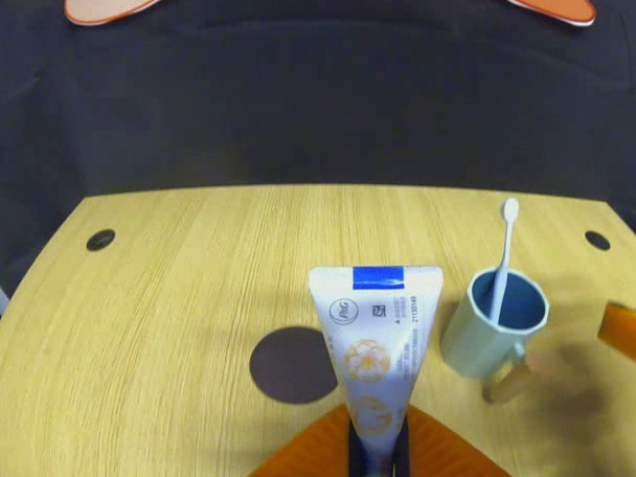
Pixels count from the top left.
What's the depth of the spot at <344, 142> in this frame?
Estimated at 50.7 centimetres.
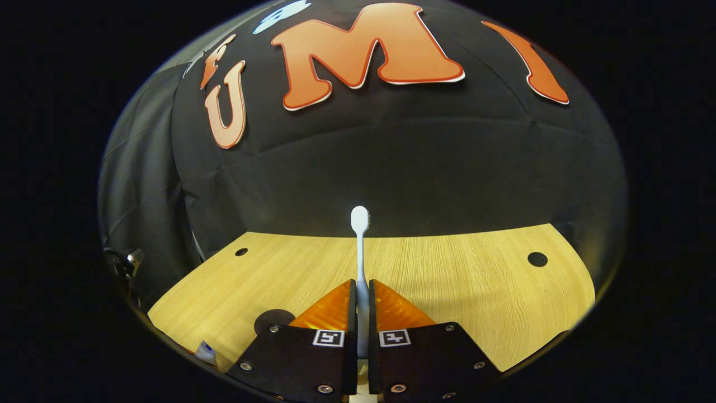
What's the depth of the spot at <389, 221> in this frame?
Estimated at 42.4 centimetres.
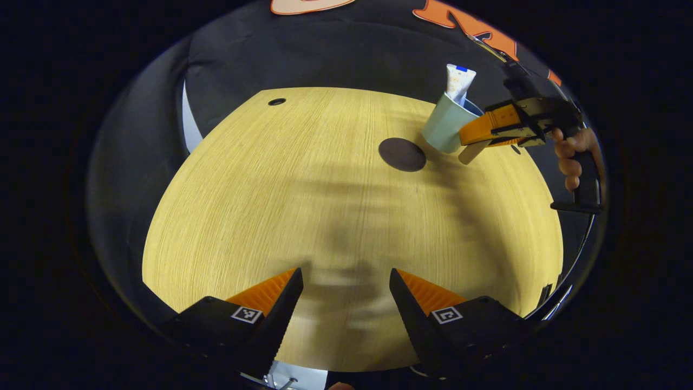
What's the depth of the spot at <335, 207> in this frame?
Estimated at 20.7 centimetres.
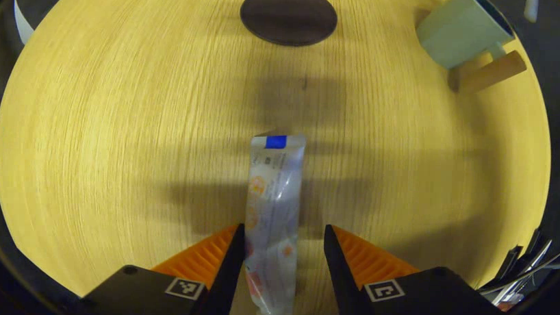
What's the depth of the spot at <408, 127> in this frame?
Estimated at 16.9 centimetres.
